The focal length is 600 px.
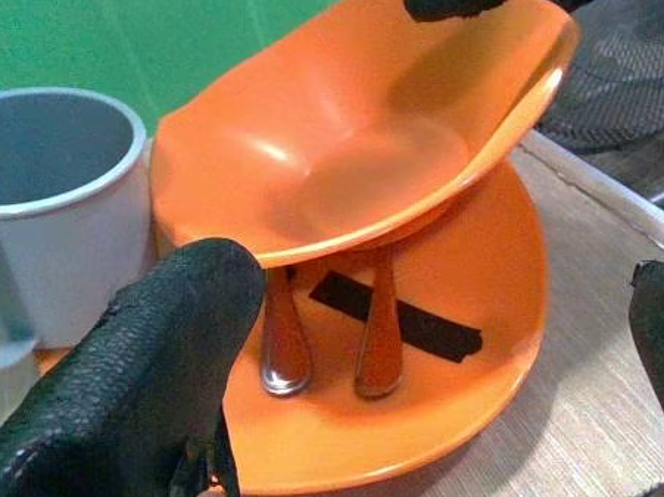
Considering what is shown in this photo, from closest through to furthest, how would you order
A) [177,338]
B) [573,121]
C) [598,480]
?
[177,338]
[598,480]
[573,121]

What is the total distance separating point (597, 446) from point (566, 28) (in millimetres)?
153

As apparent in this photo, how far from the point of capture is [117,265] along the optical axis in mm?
238

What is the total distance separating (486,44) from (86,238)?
0.185 meters

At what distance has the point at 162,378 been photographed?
70mm

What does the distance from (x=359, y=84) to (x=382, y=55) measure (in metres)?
0.020

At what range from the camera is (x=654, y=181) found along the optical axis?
0.632m

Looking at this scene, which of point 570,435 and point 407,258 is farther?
point 407,258

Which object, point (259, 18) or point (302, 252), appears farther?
point (259, 18)

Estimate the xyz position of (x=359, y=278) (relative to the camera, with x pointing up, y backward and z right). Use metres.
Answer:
(-0.013, -0.268, 0.013)

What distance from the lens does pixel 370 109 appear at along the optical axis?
320 millimetres

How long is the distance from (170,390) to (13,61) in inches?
12.66

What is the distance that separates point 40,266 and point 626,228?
0.796 ft

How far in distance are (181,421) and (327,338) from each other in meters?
0.181

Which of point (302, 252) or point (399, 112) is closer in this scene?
point (302, 252)

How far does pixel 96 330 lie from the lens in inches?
2.88

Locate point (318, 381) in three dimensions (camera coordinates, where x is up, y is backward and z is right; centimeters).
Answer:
(-5.2, -24.0, -0.5)

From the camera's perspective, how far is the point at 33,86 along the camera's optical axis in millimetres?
342

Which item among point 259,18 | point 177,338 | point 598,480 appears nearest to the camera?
point 177,338

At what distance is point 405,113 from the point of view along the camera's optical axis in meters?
0.309

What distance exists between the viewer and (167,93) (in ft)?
1.222

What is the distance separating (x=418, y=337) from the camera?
0.245m

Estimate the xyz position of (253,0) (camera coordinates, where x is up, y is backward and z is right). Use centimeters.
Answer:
(15.0, -36.3, -4.6)
